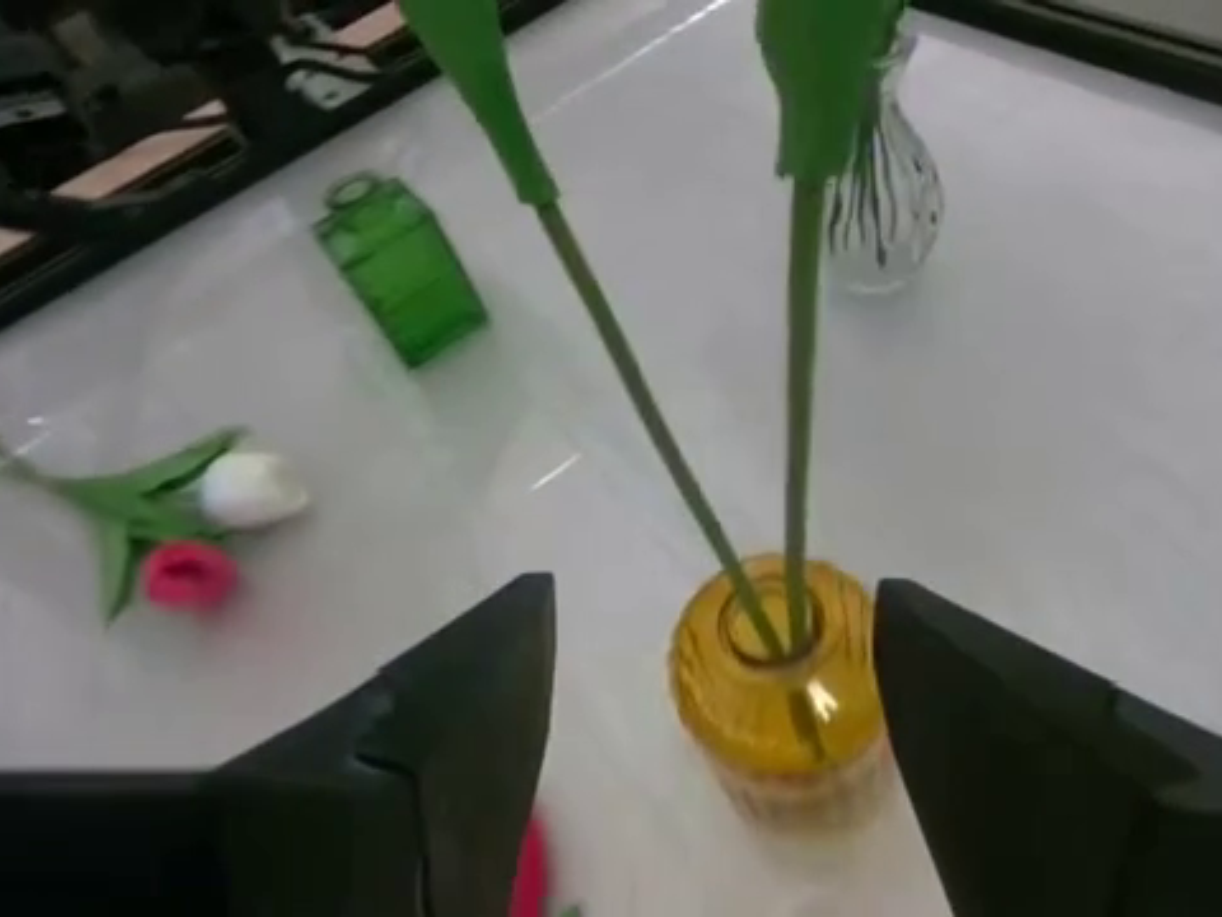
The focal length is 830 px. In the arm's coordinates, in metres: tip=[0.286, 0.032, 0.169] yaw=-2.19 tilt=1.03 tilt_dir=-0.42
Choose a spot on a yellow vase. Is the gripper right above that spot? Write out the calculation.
Yellow vase: pixel (772, 686)
Where the gripper would land: (866, 863)
Gap right in the image ≈ -0.009 m
Gap up in the image ≈ 0.023 m
Image right, in the arm's axes = (cos(yaw), sin(yaw)) = (cos(-2.19), sin(-2.19)) = (-0.580, -0.814)
Image up, in the arm's axes = (-sin(yaw), cos(yaw)) = (0.814, -0.580)
Move = gap right · image right + gap up · image up = -0.009 · (-0.580, -0.814) + 0.023 · (0.814, -0.580) = (0.024, -0.006) m
Goal = tip + move = (0.286, 0.032) + (0.024, -0.006) = (0.310, 0.026) m
Length of the move = √(0.024² + (-0.006)²) = 0.025 m
Lined up (within 0.02 m)? 0.025 ≥ 0.02, so no
